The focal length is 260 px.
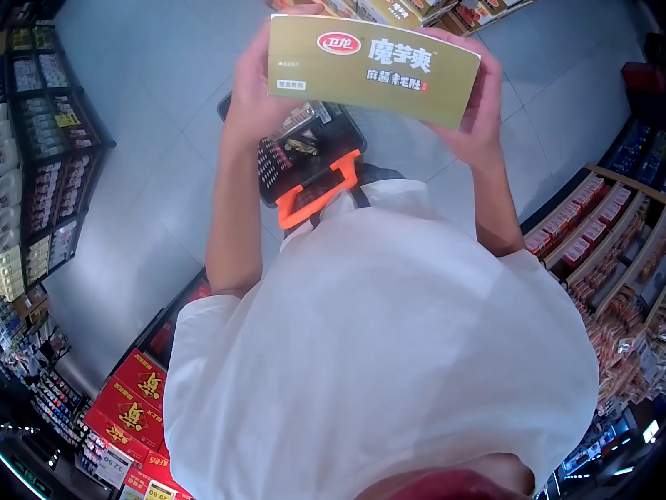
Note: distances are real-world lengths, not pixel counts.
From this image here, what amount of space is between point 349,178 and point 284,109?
1.342 feet

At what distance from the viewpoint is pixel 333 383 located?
0.181 m

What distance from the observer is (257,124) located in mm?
212

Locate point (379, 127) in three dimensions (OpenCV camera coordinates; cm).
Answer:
(24.6, -63.0, 121.0)

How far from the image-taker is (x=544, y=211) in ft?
4.614

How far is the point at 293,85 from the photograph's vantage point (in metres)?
0.140

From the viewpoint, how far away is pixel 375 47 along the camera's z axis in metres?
0.117

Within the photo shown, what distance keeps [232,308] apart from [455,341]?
0.804ft

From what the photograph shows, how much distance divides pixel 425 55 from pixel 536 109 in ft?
5.807

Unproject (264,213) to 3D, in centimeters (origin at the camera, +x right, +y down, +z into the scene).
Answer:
(-21.5, -11.4, 78.7)

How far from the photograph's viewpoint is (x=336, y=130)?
114.3 cm

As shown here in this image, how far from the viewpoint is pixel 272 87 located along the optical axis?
14.2 cm

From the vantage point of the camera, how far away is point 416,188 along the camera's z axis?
0.517 metres

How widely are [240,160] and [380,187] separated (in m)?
0.338

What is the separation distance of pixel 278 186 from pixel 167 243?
1.143m

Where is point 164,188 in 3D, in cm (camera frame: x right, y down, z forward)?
(-107.4, -38.0, 135.3)

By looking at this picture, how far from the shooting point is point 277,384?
0.187 meters
